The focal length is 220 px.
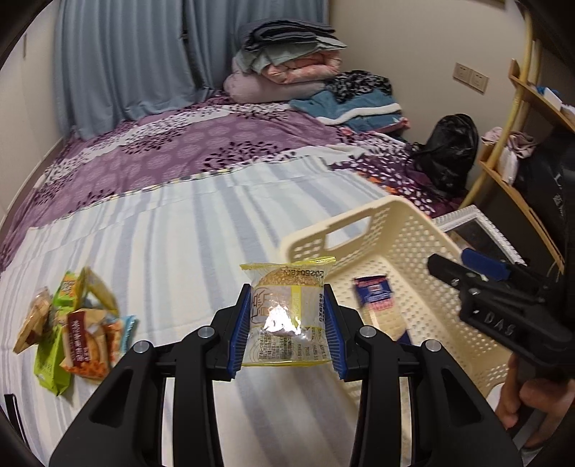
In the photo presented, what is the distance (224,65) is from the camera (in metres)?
1.095

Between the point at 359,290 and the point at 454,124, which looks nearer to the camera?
the point at 359,290

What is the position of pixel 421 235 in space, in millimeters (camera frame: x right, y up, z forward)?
(177, 0, 249)

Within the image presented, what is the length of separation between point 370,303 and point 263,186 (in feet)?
1.104

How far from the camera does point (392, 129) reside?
948 millimetres

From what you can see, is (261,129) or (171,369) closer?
(171,369)

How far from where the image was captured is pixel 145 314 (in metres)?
0.244

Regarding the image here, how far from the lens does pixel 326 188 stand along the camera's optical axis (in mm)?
476

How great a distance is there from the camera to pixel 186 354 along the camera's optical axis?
0.060 m

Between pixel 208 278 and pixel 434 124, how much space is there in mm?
1130

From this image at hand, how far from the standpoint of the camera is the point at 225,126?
87.1cm

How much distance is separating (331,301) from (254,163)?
63.1 centimetres

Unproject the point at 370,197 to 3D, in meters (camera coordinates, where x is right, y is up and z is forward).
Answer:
(0.184, 0.082, 0.446)

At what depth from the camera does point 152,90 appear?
0.949 m

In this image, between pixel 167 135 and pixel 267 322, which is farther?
pixel 167 135

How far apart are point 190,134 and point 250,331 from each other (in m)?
0.957

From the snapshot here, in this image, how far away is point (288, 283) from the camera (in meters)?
0.110

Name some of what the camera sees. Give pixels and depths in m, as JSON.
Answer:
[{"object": "striped bed sheet", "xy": [187, 244], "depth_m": 0.338}, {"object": "yellow-edged bun packet", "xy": [286, 320], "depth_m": 0.097}]
